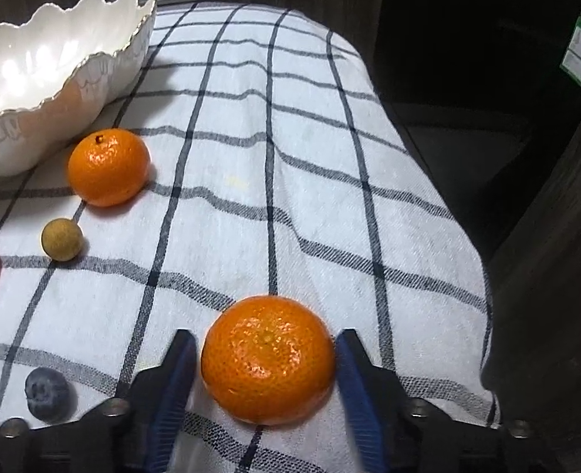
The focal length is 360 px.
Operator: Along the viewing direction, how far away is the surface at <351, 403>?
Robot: 92 mm
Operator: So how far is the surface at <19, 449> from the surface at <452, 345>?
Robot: 146 mm
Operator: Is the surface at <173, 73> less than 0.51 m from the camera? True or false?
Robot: True
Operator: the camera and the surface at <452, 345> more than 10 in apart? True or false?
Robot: False
